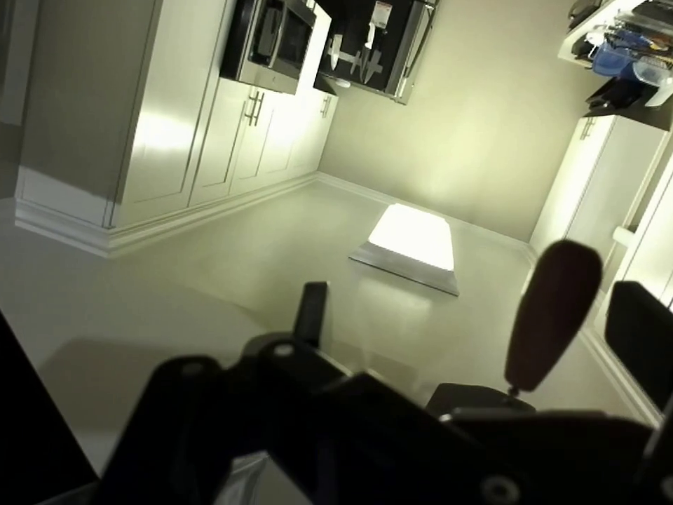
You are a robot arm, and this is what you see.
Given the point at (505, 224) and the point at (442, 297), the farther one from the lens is the point at (505, 224).
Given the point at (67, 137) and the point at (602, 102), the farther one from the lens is the point at (602, 102).
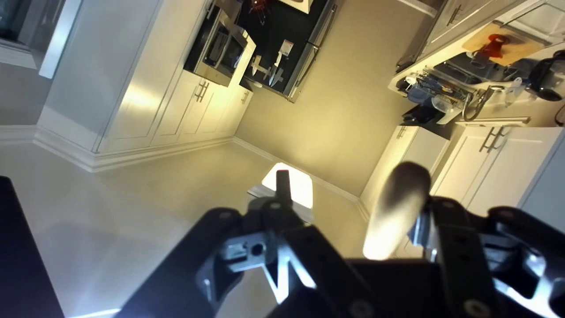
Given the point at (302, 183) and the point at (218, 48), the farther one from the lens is the point at (302, 183).
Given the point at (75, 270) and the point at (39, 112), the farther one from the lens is the point at (39, 112).
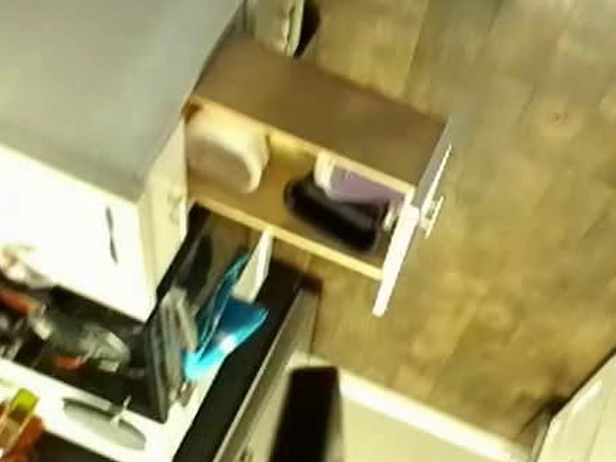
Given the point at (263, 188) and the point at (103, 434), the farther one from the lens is the point at (103, 434).
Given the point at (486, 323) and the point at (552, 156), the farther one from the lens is the point at (486, 323).
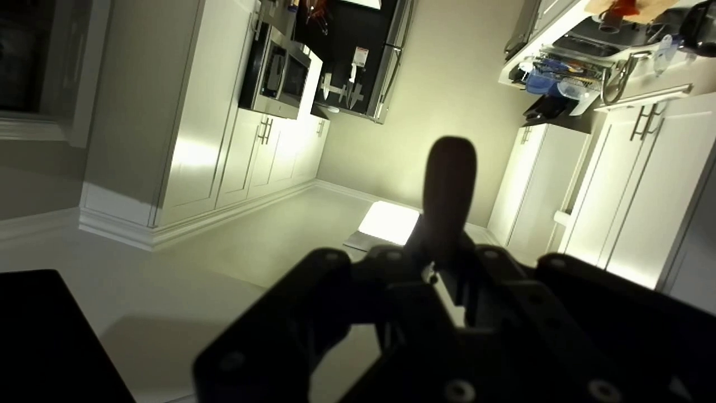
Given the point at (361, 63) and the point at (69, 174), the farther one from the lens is the point at (361, 63).
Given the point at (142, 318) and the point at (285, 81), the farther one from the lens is the point at (285, 81).
